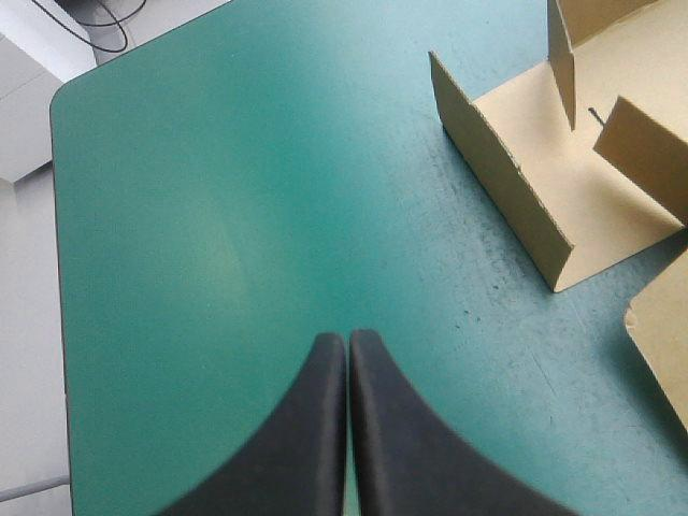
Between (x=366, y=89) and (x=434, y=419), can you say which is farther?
(x=366, y=89)

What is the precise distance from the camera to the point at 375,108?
50.7 cm

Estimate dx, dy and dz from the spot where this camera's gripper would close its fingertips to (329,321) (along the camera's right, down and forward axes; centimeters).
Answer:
(-1.0, 4.4, 32.5)

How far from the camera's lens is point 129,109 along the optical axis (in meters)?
0.60

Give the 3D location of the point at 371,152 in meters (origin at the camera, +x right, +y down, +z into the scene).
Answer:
(0.029, -0.074, 0.492)

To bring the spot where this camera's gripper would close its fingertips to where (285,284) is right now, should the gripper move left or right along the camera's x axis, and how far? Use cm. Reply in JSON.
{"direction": "left", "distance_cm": 4.9}

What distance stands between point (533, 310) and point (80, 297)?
42.3 cm

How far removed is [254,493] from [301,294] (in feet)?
1.31

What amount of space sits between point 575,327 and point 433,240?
0.407ft

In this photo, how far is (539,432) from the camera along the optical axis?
1.216 ft

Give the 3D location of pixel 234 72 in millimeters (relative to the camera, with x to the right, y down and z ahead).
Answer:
(-113, -172, 577)

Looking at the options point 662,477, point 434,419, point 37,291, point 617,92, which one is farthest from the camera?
point 37,291

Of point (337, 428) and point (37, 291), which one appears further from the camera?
point (37, 291)

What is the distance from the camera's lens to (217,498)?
2.43 inches

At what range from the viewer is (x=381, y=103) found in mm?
507

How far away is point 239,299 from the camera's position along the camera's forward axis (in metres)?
0.48

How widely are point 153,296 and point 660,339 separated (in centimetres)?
41.4

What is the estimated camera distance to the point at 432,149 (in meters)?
0.47

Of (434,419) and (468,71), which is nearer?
(434,419)

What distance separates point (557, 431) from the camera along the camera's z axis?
1.206 feet

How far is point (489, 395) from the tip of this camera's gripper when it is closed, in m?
0.30

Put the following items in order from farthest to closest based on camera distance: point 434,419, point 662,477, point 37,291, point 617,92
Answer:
point 37,291 → point 617,92 → point 662,477 → point 434,419

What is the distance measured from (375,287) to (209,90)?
0.30 metres

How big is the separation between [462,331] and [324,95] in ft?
0.88

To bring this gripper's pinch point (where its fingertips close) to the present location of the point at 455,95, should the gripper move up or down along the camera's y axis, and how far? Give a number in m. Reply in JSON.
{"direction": "up", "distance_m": 0.133}

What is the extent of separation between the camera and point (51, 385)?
5.029ft

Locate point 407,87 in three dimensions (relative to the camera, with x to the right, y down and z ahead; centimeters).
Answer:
(6.5, -13.7, 50.4)
